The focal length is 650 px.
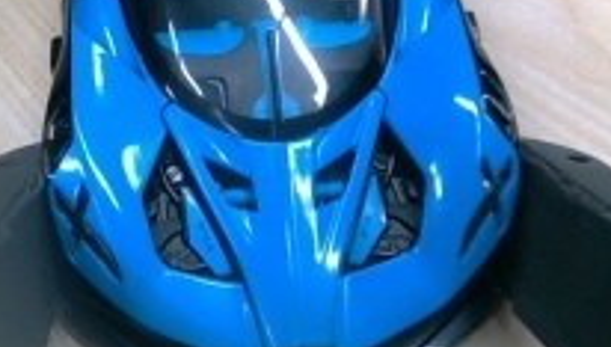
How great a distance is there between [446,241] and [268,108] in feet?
0.087

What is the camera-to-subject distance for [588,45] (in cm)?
13.5

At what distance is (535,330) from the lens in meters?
0.086

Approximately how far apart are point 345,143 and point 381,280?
0.054 ft

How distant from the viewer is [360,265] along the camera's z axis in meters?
0.076

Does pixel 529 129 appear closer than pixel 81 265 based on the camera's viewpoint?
No

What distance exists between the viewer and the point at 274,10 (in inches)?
3.28

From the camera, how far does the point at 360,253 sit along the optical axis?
0.076m

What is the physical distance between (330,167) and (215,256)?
0.057 ft

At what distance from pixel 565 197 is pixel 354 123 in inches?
0.99

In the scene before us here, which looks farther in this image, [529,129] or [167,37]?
[529,129]

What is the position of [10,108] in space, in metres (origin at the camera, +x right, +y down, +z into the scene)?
(-0.056, -0.012, 0.116)

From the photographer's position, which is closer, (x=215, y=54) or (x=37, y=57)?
(x=215, y=54)

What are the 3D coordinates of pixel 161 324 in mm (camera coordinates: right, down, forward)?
(-16, 17, 72)

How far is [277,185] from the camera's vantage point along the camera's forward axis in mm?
76

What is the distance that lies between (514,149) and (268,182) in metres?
0.032

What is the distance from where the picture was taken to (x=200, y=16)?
0.269 ft

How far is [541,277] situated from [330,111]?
0.033m

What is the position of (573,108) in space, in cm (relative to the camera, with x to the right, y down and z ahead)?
(5.0, -1.2, 12.8)

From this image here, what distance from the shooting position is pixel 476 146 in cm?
8.3

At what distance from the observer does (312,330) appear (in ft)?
0.236
